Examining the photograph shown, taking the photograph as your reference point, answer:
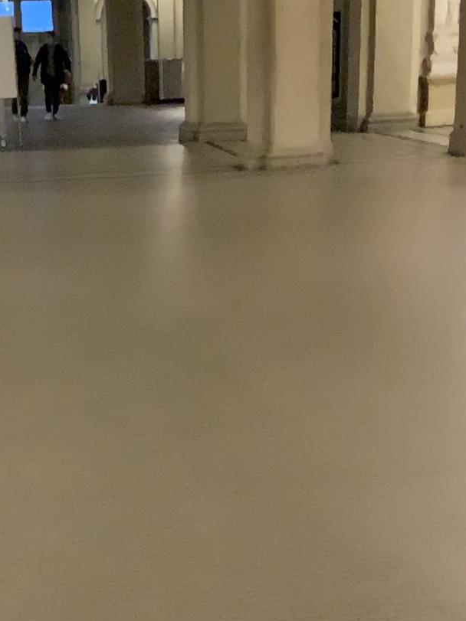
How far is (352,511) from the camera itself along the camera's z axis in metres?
3.99

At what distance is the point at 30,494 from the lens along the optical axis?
416cm

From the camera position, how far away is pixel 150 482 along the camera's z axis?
4.27 meters

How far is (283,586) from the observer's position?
3.45m

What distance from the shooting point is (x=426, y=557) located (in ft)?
11.9

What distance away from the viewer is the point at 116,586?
3.45 m
